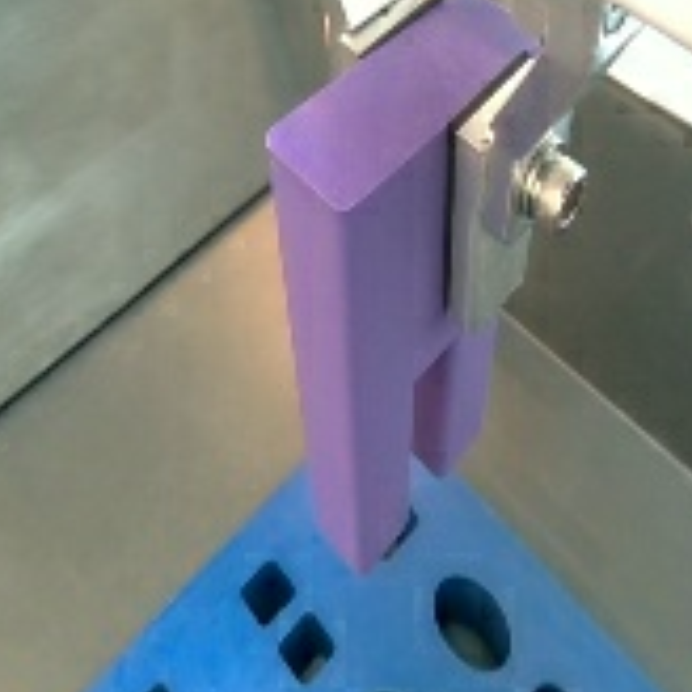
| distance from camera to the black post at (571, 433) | No black post visible |
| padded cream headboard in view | No |
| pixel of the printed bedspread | Not in this picture |
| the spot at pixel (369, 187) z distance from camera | 4.4 inches |
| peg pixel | (369, 289) |
